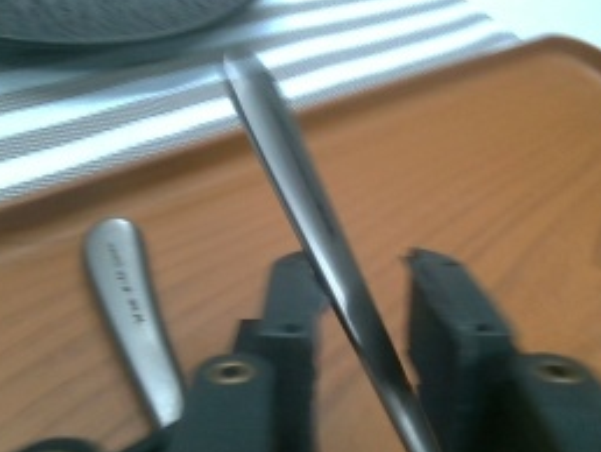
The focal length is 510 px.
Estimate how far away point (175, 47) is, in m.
0.227
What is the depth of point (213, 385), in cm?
6.9
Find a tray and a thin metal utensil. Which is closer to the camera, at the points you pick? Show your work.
Tray: pixel (520, 164), depth: about 23.5 cm
Thin metal utensil: pixel (115, 262), depth: about 14.5 cm
Depths: 14.5 < 23.5
Closer to the camera: thin metal utensil
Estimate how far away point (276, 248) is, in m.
0.171
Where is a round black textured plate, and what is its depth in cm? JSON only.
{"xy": [17, 12], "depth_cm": 19.6}
